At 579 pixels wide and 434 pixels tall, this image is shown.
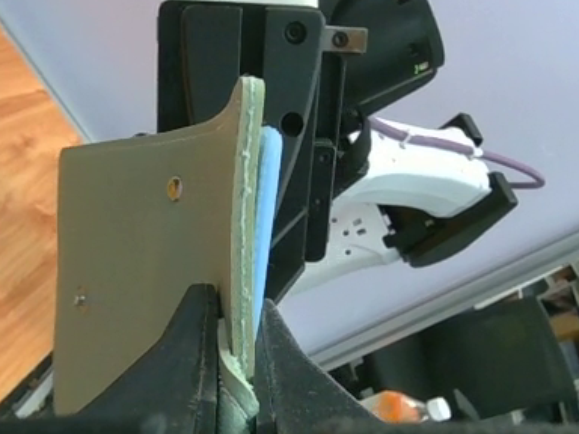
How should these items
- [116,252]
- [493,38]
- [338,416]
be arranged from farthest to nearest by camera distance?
1. [493,38]
2. [116,252]
3. [338,416]

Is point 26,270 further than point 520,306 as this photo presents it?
No

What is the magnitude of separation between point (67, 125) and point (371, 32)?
63.9 centimetres

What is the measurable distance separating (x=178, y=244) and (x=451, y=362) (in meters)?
2.75

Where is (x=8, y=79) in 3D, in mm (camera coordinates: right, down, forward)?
(-355, -174, 794)

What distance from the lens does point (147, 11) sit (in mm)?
877

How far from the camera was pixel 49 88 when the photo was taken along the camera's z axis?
3.045ft

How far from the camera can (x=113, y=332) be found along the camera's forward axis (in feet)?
0.56

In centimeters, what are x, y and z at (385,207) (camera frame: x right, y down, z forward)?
(8.5, -0.9, 60.0)

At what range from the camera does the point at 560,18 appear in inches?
30.67

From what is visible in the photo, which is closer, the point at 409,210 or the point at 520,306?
the point at 409,210

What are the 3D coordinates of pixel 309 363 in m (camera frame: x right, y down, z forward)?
(0.003, 0.022, 0.099)

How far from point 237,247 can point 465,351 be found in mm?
2817

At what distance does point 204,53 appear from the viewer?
8.91 inches

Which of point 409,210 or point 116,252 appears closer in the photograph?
point 116,252

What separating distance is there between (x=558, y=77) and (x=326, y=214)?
2.105ft

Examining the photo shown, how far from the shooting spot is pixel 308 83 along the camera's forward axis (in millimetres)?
228

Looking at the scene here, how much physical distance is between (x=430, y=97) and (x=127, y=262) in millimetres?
719

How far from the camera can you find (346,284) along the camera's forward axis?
3.150ft

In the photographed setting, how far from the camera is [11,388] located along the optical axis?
0.58 meters

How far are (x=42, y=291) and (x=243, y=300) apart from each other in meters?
0.61

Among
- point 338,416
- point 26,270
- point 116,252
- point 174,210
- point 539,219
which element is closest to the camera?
point 338,416

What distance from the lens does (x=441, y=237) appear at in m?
0.57
